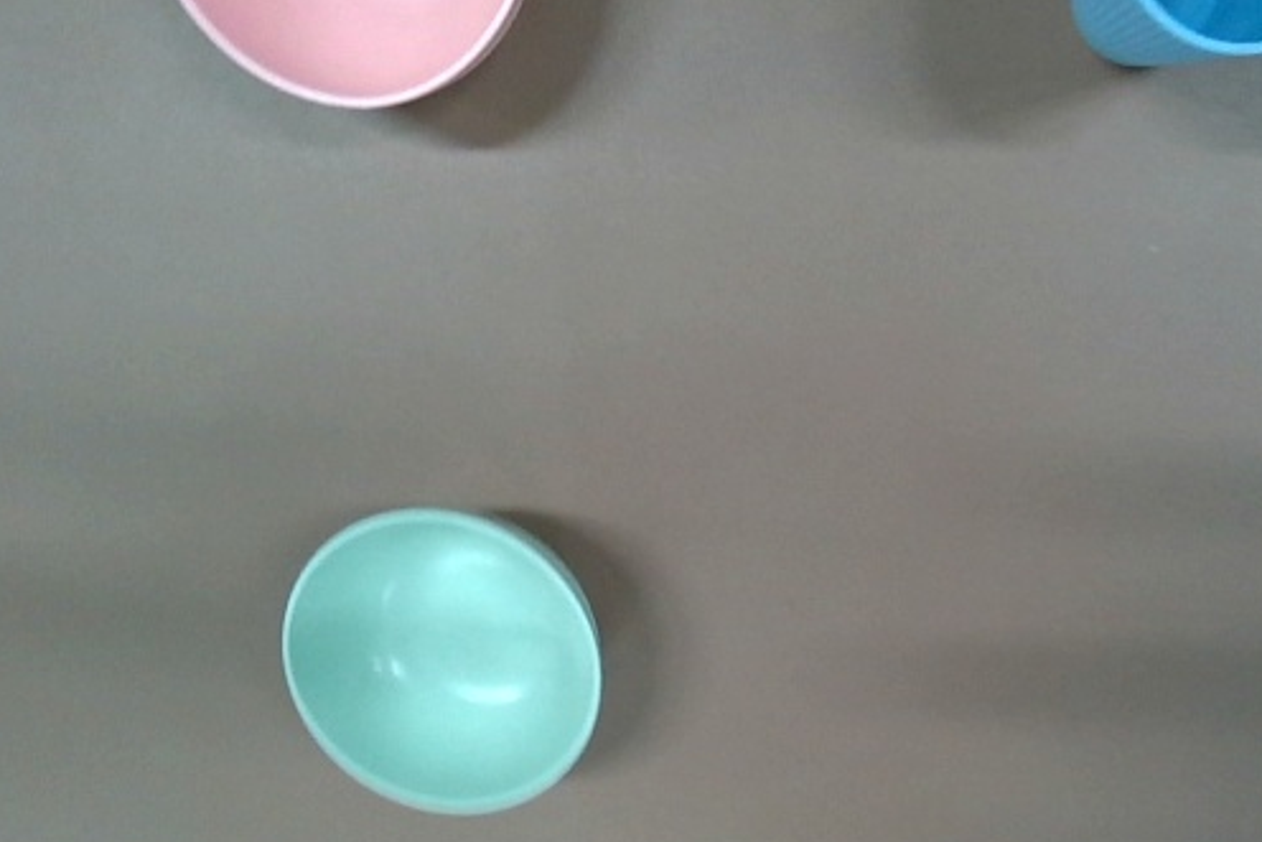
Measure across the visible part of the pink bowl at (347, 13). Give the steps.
Physical size ≈ 11.0 cm
Opposite edges: (197, 24), (510, 24)
Size in pixels = 510 - 197 = 313 px
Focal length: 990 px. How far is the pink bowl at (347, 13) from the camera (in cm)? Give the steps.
Depth = focal length × physical size / size in pixels = 990 × 11.0 / 313 = 34.8 cm
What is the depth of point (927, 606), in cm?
44.8
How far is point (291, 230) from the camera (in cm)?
41.2
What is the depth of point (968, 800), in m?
0.476
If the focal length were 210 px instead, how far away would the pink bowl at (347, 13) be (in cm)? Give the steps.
Depth = focal length × physical size / size in pixels = 210 × 11.0 / 313 = 7.4 cm
